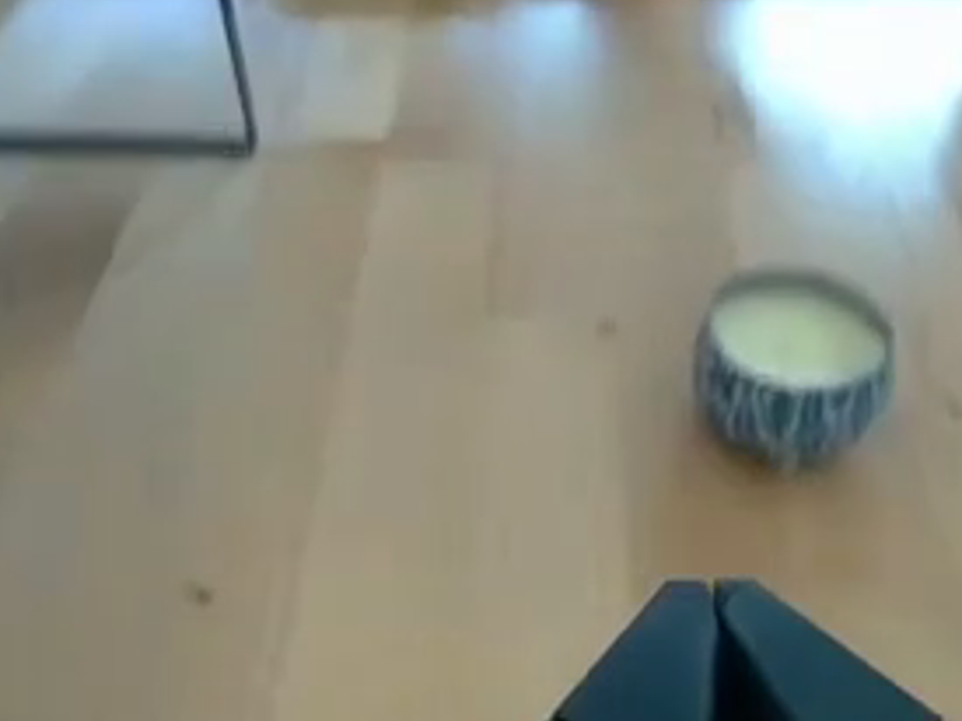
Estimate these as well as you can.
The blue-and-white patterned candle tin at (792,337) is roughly 58 mm across.
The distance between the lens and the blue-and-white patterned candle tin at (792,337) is 357 mm.
